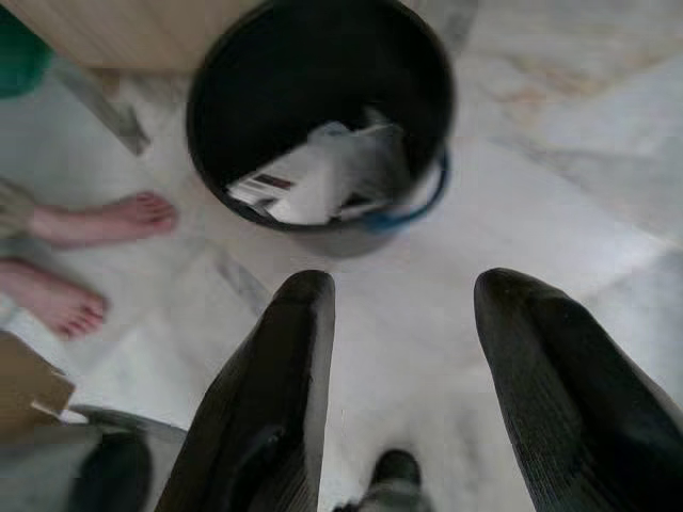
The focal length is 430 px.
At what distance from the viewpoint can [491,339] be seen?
9.3 cm

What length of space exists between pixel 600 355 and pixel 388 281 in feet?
2.040

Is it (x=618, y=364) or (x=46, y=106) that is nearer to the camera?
(x=618, y=364)

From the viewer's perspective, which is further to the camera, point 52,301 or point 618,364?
point 52,301

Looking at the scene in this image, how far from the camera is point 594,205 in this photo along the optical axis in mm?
671

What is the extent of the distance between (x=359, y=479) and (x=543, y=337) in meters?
0.643

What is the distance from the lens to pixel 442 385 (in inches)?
25.14

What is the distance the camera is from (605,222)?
0.664 meters

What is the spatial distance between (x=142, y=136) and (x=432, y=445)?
752 millimetres

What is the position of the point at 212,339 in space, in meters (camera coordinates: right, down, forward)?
(-0.201, 0.142, 0.701)

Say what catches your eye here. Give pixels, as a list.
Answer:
- bin (319, 118)

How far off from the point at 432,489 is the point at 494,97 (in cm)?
62.7

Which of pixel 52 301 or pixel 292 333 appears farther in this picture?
pixel 52 301

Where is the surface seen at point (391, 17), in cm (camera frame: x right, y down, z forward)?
(6.2, -26.8, 49.2)

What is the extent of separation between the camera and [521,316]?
7.5cm

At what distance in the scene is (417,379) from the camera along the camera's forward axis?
0.645 meters

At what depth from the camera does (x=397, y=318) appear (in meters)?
0.667

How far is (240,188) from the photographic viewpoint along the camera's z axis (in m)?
0.487
